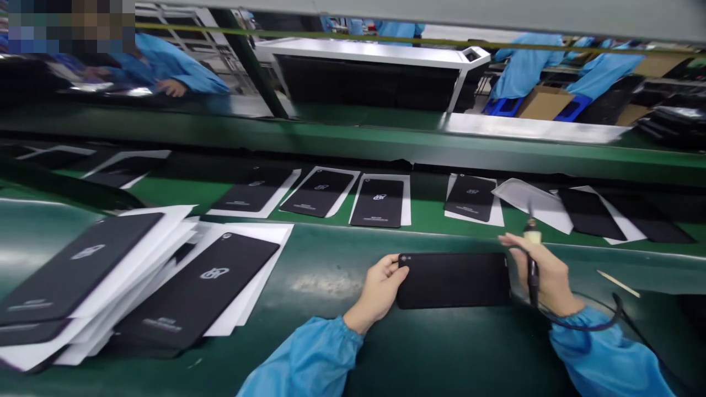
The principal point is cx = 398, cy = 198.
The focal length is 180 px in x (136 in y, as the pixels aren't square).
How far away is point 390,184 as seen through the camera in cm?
54.0

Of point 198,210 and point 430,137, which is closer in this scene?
point 198,210

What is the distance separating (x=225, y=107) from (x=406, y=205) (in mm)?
1316

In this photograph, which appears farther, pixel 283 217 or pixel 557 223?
pixel 557 223

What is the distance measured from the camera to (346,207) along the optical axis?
476mm

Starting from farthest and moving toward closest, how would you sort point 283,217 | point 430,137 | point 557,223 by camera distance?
1. point 430,137
2. point 557,223
3. point 283,217

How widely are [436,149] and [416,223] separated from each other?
1.258ft

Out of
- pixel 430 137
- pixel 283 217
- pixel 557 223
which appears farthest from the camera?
pixel 430 137

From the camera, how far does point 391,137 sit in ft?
2.214

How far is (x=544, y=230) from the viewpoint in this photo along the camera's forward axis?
464mm

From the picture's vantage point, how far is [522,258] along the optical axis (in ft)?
0.932

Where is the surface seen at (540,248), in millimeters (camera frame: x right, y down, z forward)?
(217, 101, 268)

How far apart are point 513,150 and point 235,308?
95.1 cm

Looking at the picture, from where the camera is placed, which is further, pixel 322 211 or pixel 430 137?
pixel 430 137

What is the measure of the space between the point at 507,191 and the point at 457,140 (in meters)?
0.334

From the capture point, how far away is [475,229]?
0.438 m

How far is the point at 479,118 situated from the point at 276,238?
2385mm

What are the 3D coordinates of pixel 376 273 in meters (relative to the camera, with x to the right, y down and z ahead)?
(-0.039, 0.174, 0.306)

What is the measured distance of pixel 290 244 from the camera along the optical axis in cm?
38.7

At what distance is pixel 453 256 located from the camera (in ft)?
1.141

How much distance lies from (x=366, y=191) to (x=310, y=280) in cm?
30.8

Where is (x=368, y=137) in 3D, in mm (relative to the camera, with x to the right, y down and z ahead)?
(-117, -308, 667)

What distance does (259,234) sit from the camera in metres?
0.394
